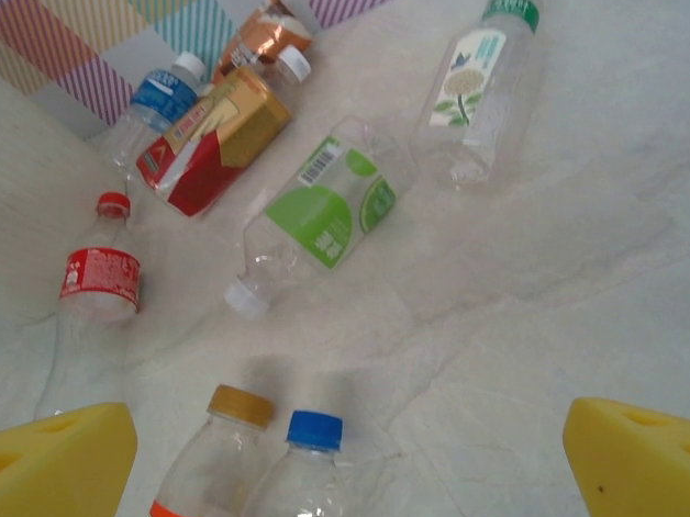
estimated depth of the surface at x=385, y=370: 27.5 centimetres
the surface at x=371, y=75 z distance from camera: 40.1 centimetres
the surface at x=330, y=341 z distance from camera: 30.1 centimetres
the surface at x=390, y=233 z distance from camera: 31.8 centimetres
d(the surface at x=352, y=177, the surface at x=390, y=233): 5.6 centimetres
